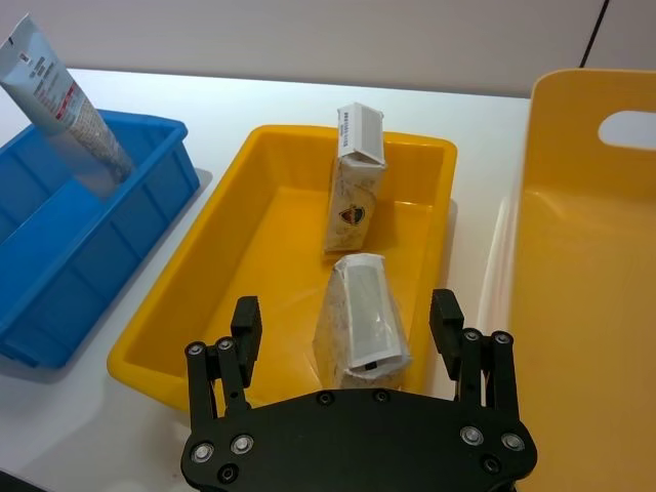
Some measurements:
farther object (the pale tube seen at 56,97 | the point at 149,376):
the pale tube seen at 56,97
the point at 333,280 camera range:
9 in
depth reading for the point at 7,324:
10 in
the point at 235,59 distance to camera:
22 in
